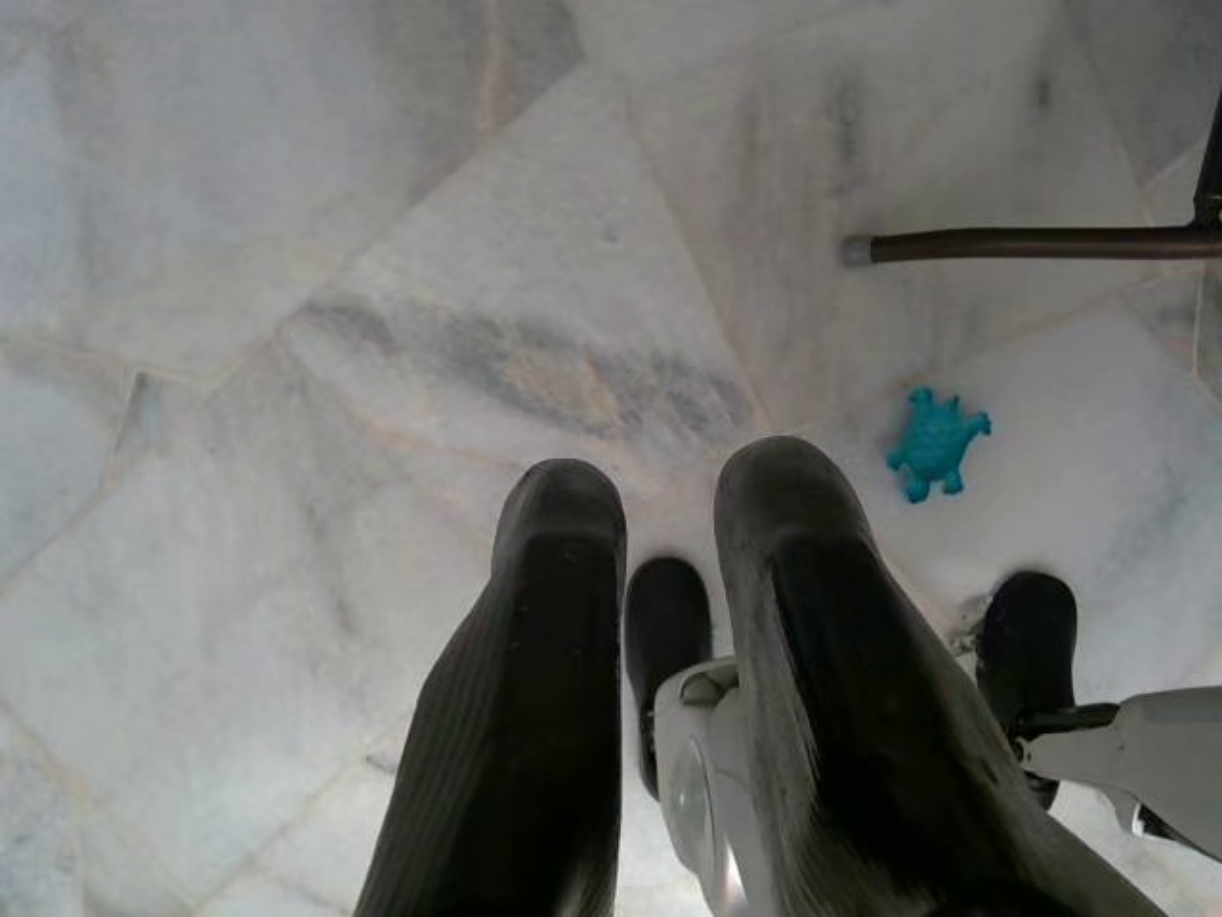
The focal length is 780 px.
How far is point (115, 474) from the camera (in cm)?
66.5
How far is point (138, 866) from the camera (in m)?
0.655
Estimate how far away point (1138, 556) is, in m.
0.652
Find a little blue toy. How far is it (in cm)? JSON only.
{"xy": [934, 442], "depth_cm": 63.8}
